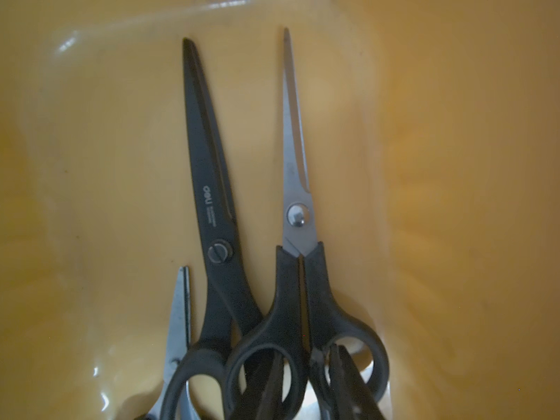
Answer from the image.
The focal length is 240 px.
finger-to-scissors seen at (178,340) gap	5 cm
